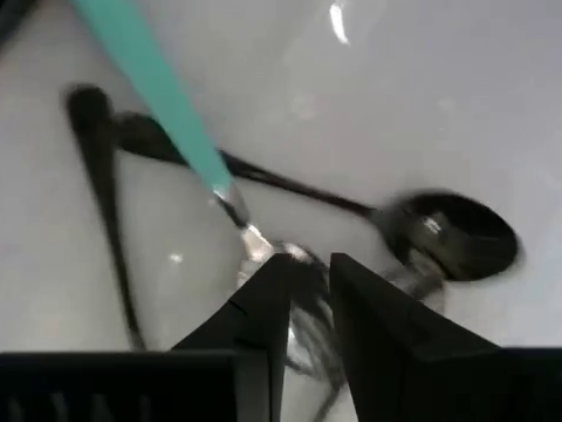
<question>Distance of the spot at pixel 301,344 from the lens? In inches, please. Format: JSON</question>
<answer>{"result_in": 6.1}</answer>
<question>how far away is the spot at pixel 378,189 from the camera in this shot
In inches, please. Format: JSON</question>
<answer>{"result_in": 6.6}</answer>
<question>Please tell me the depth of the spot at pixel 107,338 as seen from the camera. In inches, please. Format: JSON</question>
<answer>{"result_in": 5.7}</answer>
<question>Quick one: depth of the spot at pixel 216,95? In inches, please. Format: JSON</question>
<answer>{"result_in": 6.3}</answer>
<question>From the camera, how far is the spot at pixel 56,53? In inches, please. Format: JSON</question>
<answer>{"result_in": 5.9}</answer>
